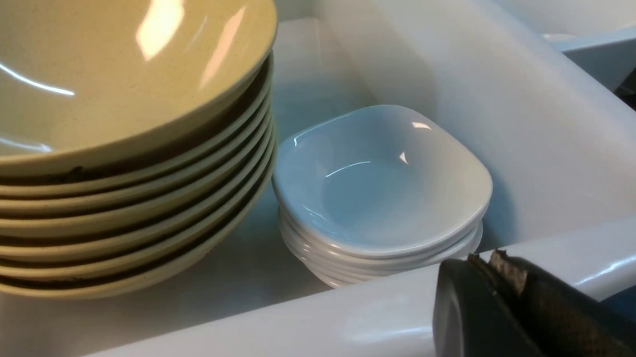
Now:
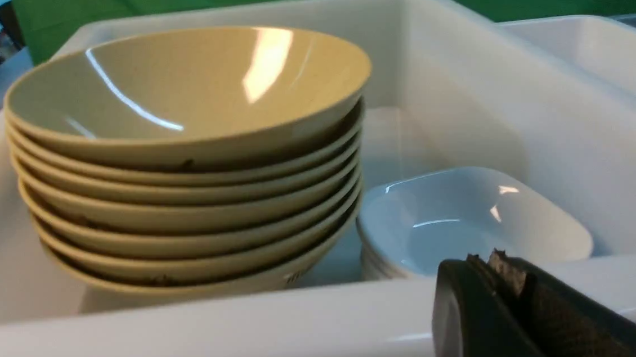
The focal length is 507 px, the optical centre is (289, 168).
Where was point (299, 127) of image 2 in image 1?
[197, 118]
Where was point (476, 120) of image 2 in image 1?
[389, 46]
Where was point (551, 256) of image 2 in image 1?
[456, 197]
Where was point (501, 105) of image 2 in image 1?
[413, 34]
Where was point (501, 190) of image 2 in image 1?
[413, 126]
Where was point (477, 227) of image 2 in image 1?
[388, 169]
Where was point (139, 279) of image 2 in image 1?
[47, 281]
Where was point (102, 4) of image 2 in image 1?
out of view
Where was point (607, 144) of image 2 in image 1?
[509, 87]
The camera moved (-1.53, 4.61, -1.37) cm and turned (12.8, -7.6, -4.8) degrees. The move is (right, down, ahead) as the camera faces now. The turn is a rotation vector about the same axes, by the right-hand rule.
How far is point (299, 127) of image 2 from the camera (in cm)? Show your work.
In image 1: (197, 118)
Lens distortion: small
Corrected for the turn = (197, 118) rotated by (-12.8, 7.6, 4.8) degrees = (265, 227)
Shift in y = 227 − 127 = 100 px
Pixels from centre = 227 − 168 = 59 px
Depth = (focal length × move down − pixels from centre × move ahead) / shift = (507 × 4.61 − 59 × (-1.37)) / 100 = (2337.27 − (-80.83)) / 100 = 2418.1 / 100 = 24.2 cm
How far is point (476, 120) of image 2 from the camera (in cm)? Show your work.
In image 1: (389, 46)
Lens distortion: small
Corrected for the turn = (389, 46) rotated by (-12.8, 7.6, 4.8) degrees = (463, 171)
Shift in y = 171 − 120 = 51 px
Pixels from centre = 171 − 168 = 3 px
Depth = (focal length × move down − pixels from centre × move ahead) / shift = (507 × 4.61 − 3 × (-1.37)) / 51 = (2337.27 − (-4.11)) / 51 = 2341.38 / 51 = 45.9 cm
